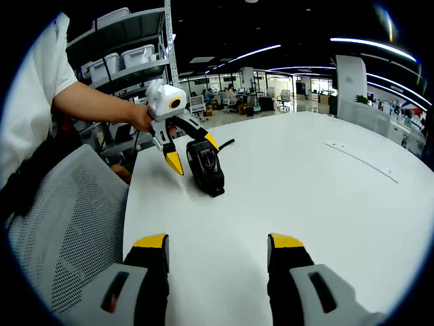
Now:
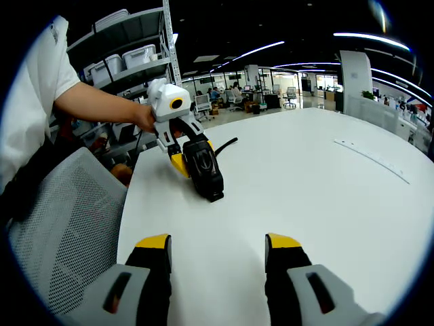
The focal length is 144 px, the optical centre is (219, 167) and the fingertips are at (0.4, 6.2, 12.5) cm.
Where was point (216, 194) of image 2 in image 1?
[218, 189]
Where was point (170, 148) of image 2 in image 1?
[166, 146]
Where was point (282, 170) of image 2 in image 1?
[277, 170]
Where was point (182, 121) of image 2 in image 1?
[181, 119]
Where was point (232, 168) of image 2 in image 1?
[231, 168]
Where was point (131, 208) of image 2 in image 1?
[135, 205]
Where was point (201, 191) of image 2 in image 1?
[204, 187]
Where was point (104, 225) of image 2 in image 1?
[108, 223]
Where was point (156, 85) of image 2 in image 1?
[155, 86]
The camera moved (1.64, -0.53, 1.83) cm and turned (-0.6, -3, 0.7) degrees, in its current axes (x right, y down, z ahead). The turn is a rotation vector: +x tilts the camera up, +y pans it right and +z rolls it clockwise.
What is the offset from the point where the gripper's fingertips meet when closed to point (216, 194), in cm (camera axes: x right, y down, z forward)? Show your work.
In image 1: (218, 189)
Lens distortion: small
Corrected for the turn = (218, 189) rotated by (0.6, 3, -0.7) degrees = (226, 187)
Disparity in x = 226 - 216 = 10 px
Pixels from centre = 226 - 219 = 7 px
Depth = (focal length · move right - pixels from centre · move ahead) / disparity = (144 · 1.64 - 7 · 1.83) / 10 = (236.16 - 12.81) / 10 = 223.35 / 10 = 22.3 cm
Right of the camera = (x - centre x) · depth / focal length = (216 - 219) · 22.3 / 144 = -0.5 cm
Down from the camera = (y - centre y) · depth / focal length = (194 - 167) · 22.3 / 144 = 4.2 cm
From the fingertips = (right, down, depth) - fingertips = (-0.5, 4.2, 22.3) - (0.4, 6.2, 12.5) = (-0.9, -2.0, 9.8) cm
Is that point where the fingertips would close? no
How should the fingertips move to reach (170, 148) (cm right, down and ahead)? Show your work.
In image 1: (166, 146)
Lens distortion: small
Corrected for the turn = (166, 146) rotated by (0.6, 3, -0.7) degrees = (174, 145)
Disparity in x = 174 - 170 = 4 px, too small to triangulate
Depth ≈ 26.3 cm
Right of the camera ≈ -9.4 cm
Down from the camera ≈ -3.7 cm
From the fingertips = (right, down, depth) - fingertips = (-9.4, -3.7, 26.3) - (0.4, 6.2, 12.5) = (-9.8, -9.9, 13.8) cm
Is that point where the fingertips would close? no
